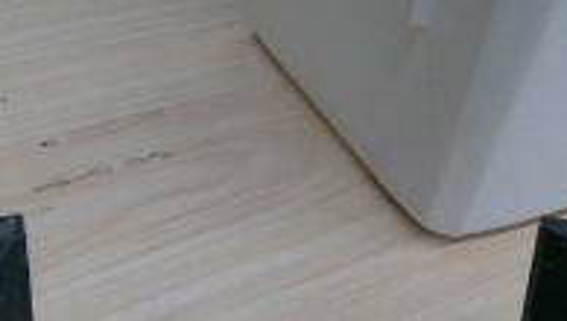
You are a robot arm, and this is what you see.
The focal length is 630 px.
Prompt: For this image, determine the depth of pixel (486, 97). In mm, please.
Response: Estimated at 185 millimeters.

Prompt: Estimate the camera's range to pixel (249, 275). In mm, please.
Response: Depth: 204 millimeters.

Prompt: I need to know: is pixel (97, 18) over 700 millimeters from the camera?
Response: no

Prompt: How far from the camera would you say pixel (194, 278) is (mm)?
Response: The depth is 201 millimeters.

